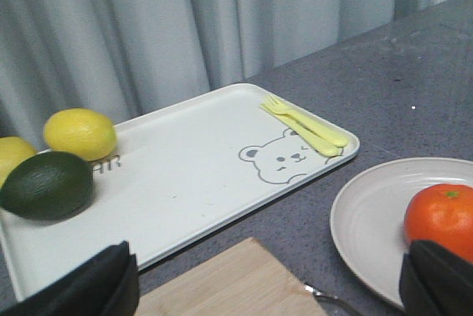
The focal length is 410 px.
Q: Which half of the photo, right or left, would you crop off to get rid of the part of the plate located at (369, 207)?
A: Right
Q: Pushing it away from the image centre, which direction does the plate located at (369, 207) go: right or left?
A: Right
